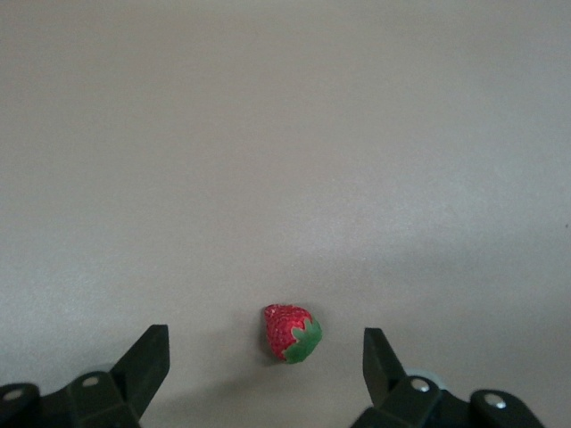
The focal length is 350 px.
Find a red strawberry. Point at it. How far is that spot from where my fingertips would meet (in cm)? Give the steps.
Where the fingertips would meet: pixel (266, 348), depth ≈ 16.4 cm
Red strawberry: pixel (294, 333), depth ≈ 19.0 cm
Forward = object depth - fingertip depth = 19.0 - 16.4 = 2.6 cm
Right of the fingertips ≈ 1.4 cm
Down from the fingertips ≈ 0.2 cm
Distance = √(forward² + right² + down²) = √(2.6² + 1.4² + 0.2²) = 3.0 cm
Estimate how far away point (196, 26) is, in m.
0.257
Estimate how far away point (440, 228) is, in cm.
24.7
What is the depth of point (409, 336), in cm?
22.8
